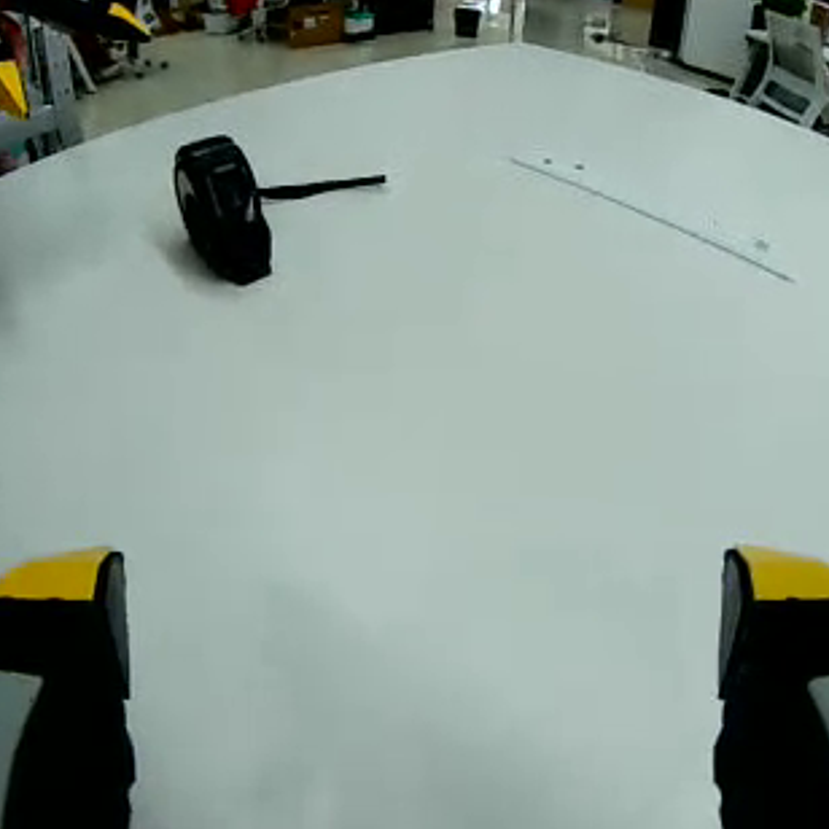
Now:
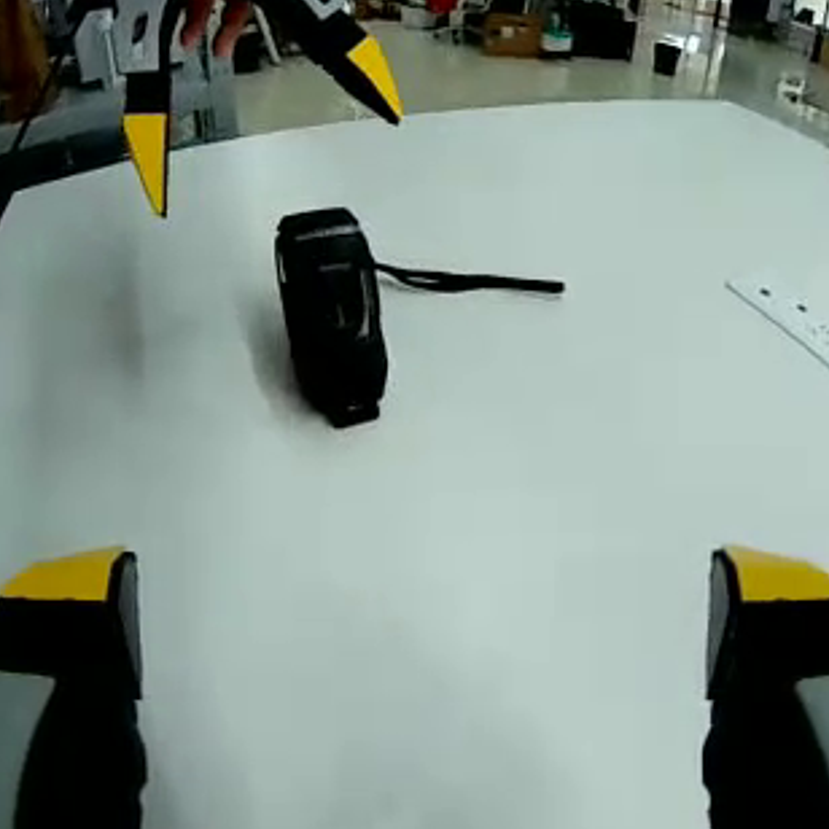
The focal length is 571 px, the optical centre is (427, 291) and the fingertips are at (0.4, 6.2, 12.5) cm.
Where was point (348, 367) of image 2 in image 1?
[243, 237]
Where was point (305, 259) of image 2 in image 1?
[202, 168]
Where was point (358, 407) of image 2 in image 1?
[255, 265]
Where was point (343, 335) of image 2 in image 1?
[237, 213]
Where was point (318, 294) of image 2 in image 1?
[216, 187]
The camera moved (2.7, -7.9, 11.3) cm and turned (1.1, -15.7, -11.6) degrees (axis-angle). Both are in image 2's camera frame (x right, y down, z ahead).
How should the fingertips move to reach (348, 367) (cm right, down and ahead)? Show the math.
Same point in image 1: (243, 237)
Lens distortion: small
Corrected for the turn = (243, 237) rotated by (-1.1, 15.7, 11.6) degrees = (417, 231)
Shift in y = 231 - 367 = -136 px
Pixels from centre = 231 - 291 = -60 px
Depth = (focal length * move down - pixels from centre * move ahead) / shift = (571 * (-7.9) - (-60) * 11.3) / (-136) = (-4510.9 - (-678)) / (-136) = -3832.9 / (-136) = 28.2 cm
Right of the camera = (x - centre x) * depth / focal length = (348 - 427) * 28.2 / 571 = -3.9 cm
Down from the camera = (y - centre y) * depth / focal length = (367 - 291) * 28.2 / 571 = 3.8 cm
From the fingertips = (right, down, depth) - fingertips = (-3.9, 3.8, 28.2) - (0.4, 6.2, 12.5) = (-4.3, -2.4, 15.7) cm
Between the fingers? no
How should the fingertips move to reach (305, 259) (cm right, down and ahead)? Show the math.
Same point in image 1: (202, 168)
Lens distortion: too large to triangulate
Depth: about 26.5 cm
Right of the camera = (x - centre x) * depth / focal length = (305 - 427) * 26.5 / 571 = -5.7 cm
Down from the camera = (y - centre y) * depth / focal length = (259 - 291) * 26.5 / 571 = -1.5 cm
From the fingertips = (right, down, depth) - fingertips = (-5.7, -1.5, 26.5) - (0.4, 6.2, 12.5) = (-6.1, -7.7, 14.0) cm
Between the fingers? no
